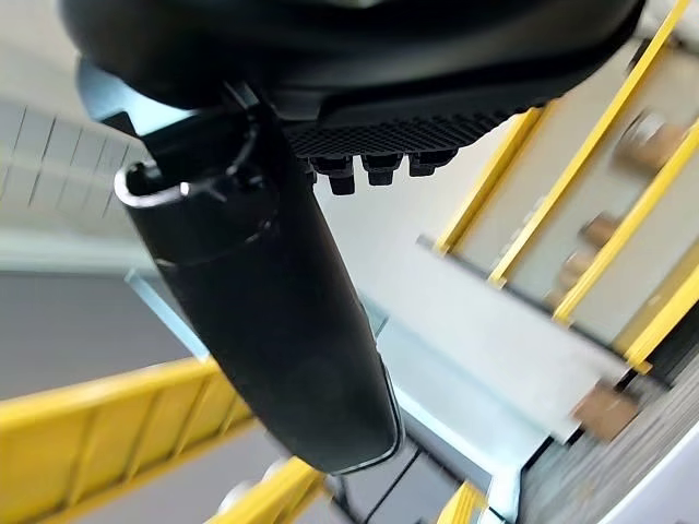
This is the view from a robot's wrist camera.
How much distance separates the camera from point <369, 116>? Roughly 66mm.
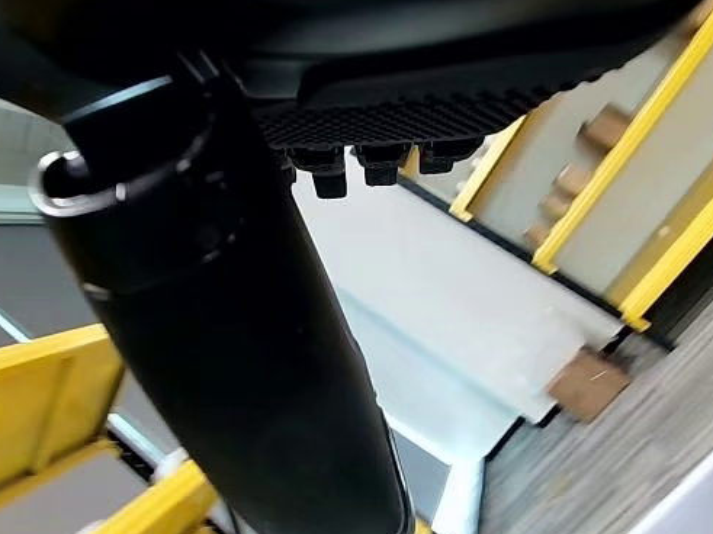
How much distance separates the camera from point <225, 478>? Roughly 81mm.
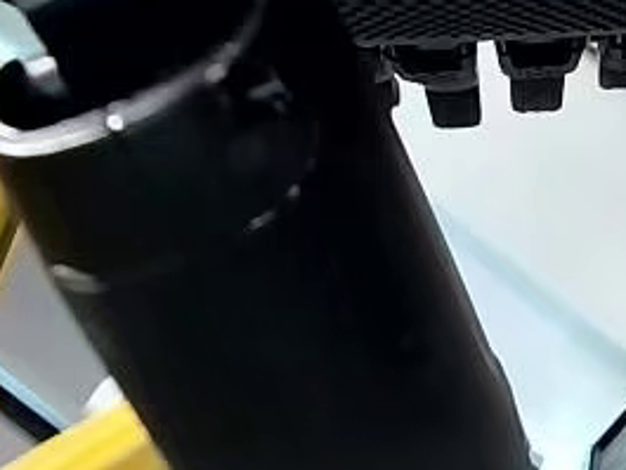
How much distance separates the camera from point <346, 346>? Roughly 74mm.
